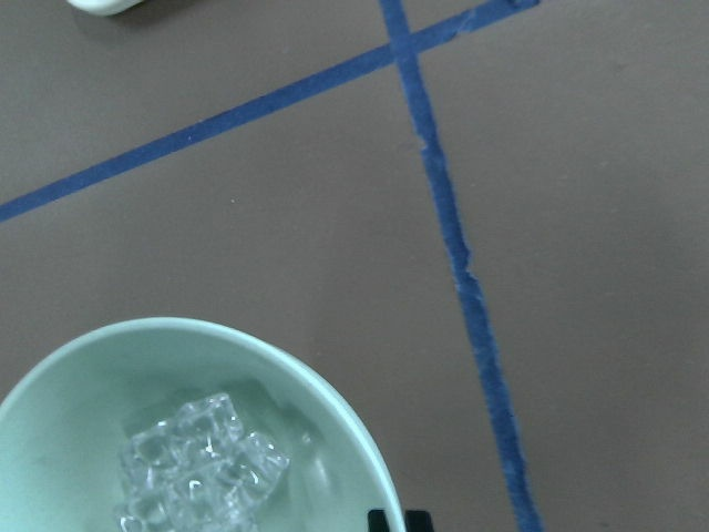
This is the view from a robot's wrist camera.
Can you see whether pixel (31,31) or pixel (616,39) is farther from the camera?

Pixel (31,31)

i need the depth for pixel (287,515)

20.3cm

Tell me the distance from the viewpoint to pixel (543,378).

20.7cm

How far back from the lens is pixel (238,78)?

25.5cm

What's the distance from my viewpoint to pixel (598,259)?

20.3cm

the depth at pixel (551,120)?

21.1cm

